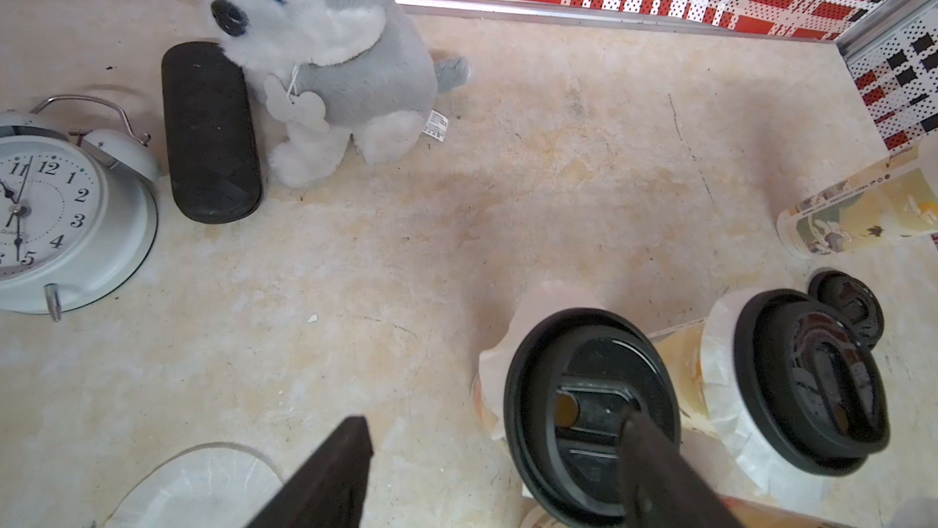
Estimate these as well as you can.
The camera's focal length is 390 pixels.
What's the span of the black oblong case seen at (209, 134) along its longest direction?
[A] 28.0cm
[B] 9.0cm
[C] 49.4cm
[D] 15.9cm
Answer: D
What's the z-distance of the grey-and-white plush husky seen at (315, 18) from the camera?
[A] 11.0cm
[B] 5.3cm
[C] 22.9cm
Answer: C
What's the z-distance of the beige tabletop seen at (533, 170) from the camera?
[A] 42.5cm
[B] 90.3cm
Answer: A
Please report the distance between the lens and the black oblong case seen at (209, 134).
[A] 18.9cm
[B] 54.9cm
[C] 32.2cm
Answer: C
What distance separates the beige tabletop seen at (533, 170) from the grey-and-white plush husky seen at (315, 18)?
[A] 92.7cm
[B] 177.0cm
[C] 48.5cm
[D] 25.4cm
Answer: D
